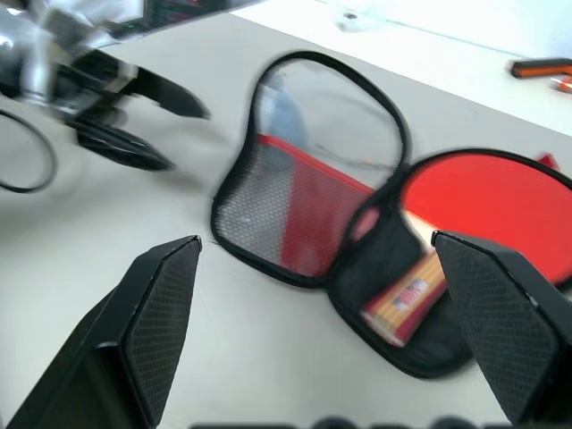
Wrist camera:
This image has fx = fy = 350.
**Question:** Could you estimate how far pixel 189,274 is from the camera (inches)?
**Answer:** The z-distance from the camera to pixel 189,274 is 3.8 in.

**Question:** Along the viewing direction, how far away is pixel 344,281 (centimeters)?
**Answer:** Measured from the camera, pixel 344,281 is 25.8 cm away.

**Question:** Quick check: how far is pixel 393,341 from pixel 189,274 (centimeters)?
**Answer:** In the real scene, pixel 393,341 and pixel 189,274 are separated by 17.7 cm, point to point.

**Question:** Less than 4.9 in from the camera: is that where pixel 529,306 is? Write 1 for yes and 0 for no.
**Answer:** 1

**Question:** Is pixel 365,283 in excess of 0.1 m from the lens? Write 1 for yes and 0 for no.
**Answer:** 1

